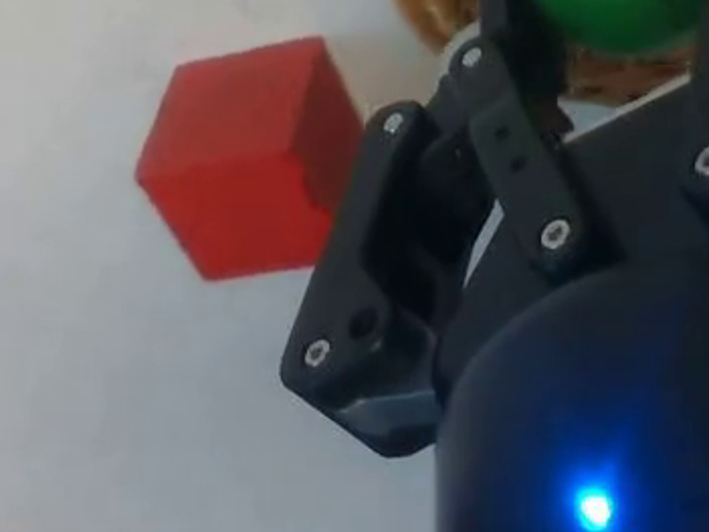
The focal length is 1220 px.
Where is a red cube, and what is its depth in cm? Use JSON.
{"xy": [255, 136], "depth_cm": 34.5}
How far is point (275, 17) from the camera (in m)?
0.370
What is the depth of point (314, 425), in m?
0.506
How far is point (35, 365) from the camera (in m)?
0.492
